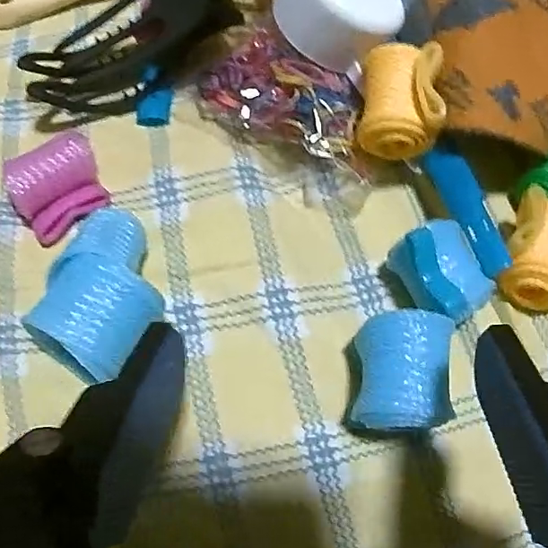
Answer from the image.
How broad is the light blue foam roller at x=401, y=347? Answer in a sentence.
The physical width of the light blue foam roller at x=401, y=347 comes out to 23mm.
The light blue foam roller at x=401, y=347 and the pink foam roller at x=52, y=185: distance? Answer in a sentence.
As the crow flies, the light blue foam roller at x=401, y=347 to the pink foam roller at x=52, y=185 is 122mm.
